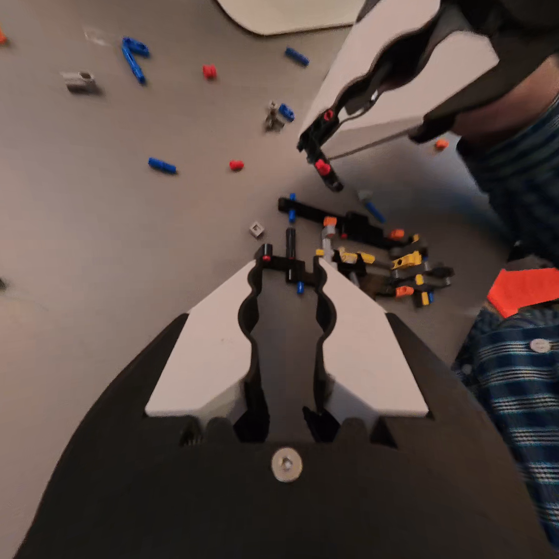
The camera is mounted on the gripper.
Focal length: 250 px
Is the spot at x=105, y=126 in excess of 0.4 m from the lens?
No
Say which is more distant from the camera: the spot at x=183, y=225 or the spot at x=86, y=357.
The spot at x=183, y=225
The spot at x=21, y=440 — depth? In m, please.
Approximately 0.114 m
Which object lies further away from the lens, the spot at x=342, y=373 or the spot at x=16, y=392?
The spot at x=16, y=392
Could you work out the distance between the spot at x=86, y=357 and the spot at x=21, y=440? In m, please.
Approximately 0.039 m
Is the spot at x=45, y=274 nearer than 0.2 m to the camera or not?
Yes
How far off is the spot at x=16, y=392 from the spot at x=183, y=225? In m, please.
Approximately 0.115 m
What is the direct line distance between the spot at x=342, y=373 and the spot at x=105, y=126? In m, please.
Approximately 0.198 m
